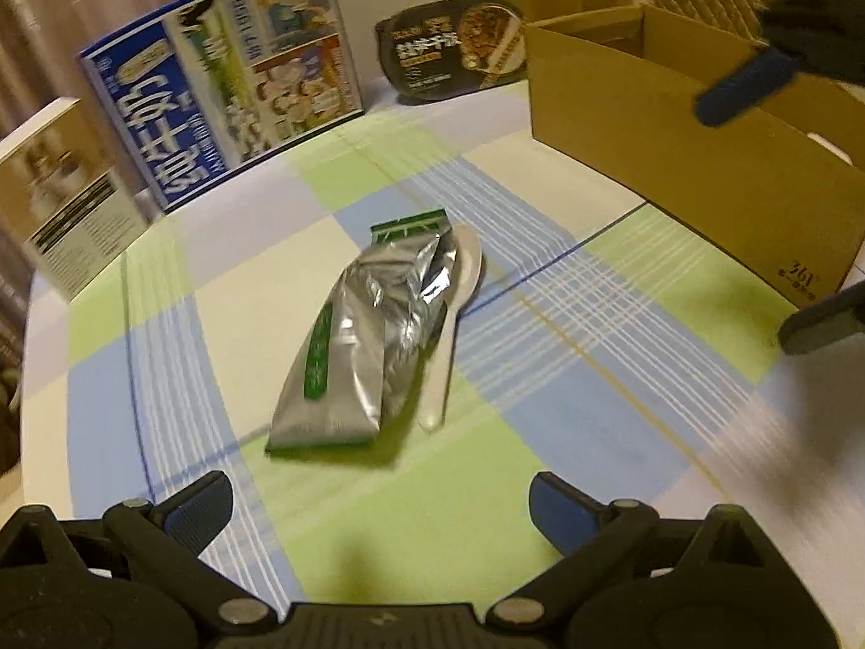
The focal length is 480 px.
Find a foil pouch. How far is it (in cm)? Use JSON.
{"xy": [350, 378], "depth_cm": 26.3}
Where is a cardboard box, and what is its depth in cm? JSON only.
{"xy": [616, 79], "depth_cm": 29.6}
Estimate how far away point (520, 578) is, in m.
0.21
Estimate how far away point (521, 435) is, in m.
0.26
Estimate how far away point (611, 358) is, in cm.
27.9
